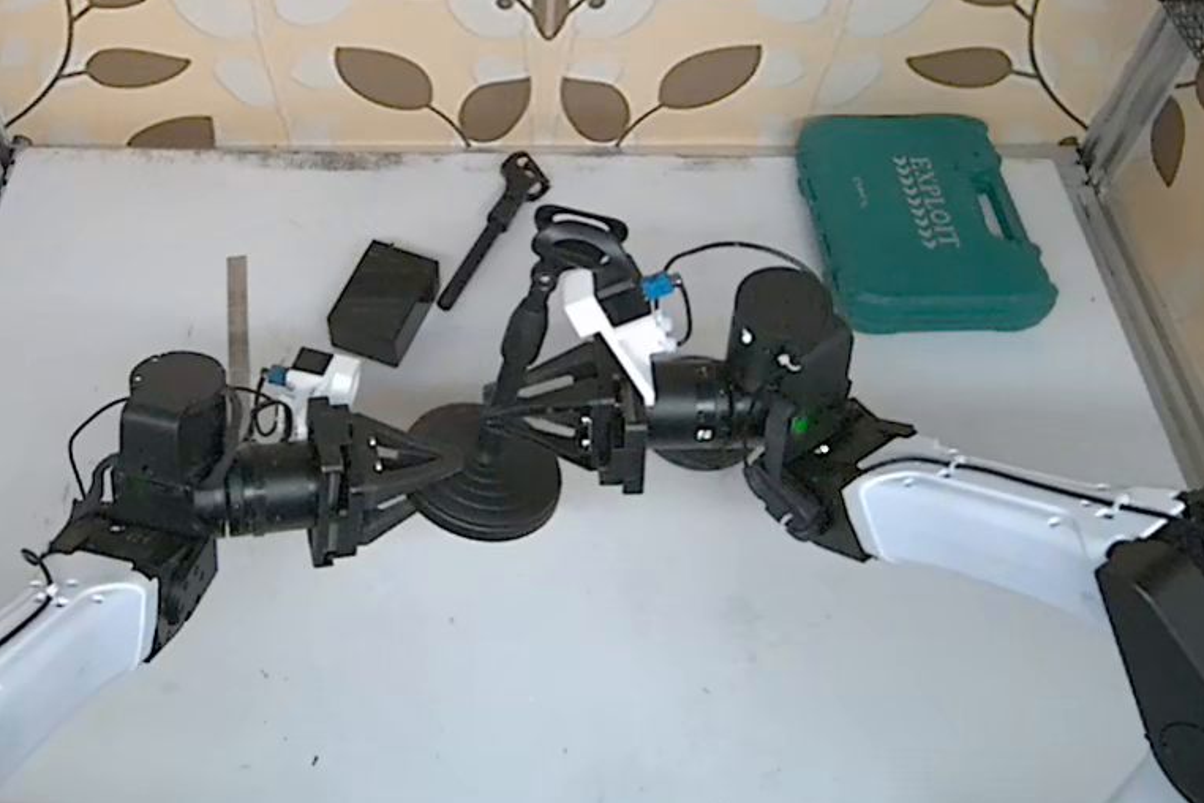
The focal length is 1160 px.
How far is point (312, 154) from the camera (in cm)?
123.2
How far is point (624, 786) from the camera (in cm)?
83.1
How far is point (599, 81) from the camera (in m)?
1.20
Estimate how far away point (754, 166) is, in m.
1.23
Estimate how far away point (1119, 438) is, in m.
1.02
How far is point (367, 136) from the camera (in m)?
1.25
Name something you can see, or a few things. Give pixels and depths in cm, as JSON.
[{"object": "green tool case", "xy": [918, 212], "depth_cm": 110.7}]
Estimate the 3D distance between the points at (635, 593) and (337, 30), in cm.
60.6
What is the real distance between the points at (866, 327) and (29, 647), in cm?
79.0
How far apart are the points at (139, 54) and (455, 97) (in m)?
0.32
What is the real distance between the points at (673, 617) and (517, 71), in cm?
56.3
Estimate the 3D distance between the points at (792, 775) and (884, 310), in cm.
41.4
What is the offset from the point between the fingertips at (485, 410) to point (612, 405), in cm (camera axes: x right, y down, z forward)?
7.8, -0.8, -3.9
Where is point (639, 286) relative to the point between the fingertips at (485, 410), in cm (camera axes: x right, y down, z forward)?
9.1, -8.2, -6.8
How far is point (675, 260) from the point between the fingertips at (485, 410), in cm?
16.4
